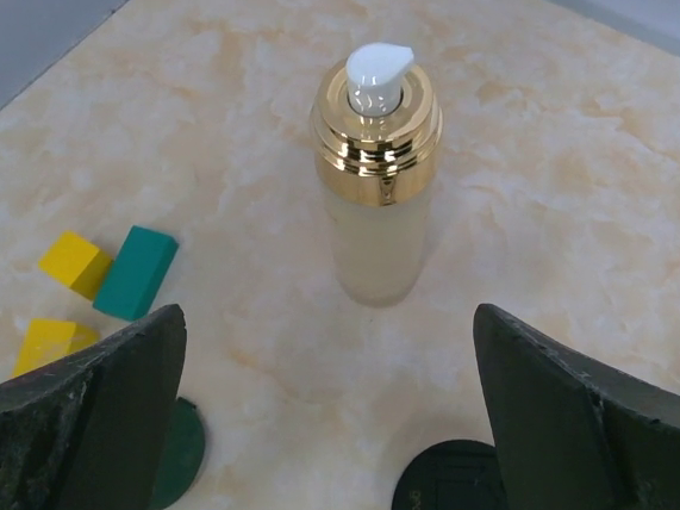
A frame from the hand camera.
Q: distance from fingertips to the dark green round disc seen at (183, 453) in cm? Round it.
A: Around 14 centimetres to the dark green round disc seen at (183, 453).
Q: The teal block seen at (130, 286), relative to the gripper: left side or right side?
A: It's left for the teal block seen at (130, 286).
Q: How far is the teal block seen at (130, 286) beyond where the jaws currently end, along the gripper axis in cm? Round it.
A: Approximately 8 centimetres.
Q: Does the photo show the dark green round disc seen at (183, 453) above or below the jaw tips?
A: In the photo, the dark green round disc seen at (183, 453) is below the jaw tips.
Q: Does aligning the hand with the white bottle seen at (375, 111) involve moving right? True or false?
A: true
